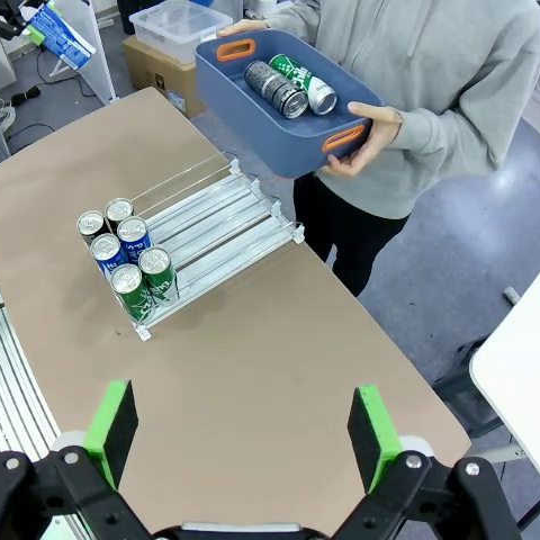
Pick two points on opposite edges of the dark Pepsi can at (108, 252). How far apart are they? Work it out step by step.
Physical size ≈ 4.7 cm
Opposite edges: (96, 261), (120, 245)
Size in the image = √((120 − 96)² + (261 − 245)²) = 29 px
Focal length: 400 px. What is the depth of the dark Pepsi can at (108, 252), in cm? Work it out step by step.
Distance from the camera = focal length × physical size ÷ size in the image = 400 × 4.7 ÷ 29 = 64.8 cm
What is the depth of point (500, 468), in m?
1.372
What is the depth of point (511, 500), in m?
1.297
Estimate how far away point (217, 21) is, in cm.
187.1
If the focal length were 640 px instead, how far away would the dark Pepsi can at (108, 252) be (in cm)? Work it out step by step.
Distance from the camera = focal length × physical size ÷ size in the image = 640 × 4.7 ÷ 29 = 103.7 cm
